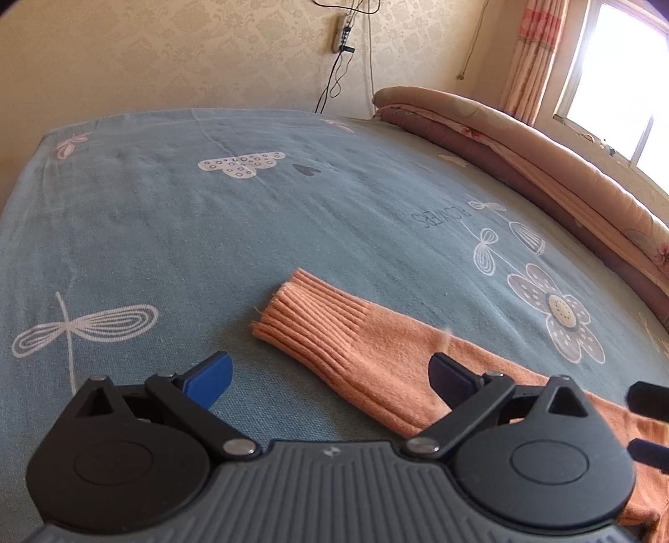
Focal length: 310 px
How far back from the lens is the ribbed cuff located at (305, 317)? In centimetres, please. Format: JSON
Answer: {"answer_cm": 19.3}
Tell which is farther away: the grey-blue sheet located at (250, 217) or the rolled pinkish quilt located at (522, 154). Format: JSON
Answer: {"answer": "rolled pinkish quilt"}
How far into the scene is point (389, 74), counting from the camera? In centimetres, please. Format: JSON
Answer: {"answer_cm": 147.3}
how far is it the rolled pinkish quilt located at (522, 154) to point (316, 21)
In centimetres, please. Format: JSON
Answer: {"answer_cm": 106.2}
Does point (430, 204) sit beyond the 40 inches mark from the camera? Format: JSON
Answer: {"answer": false}
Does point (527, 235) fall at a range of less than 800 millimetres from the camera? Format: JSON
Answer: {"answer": true}
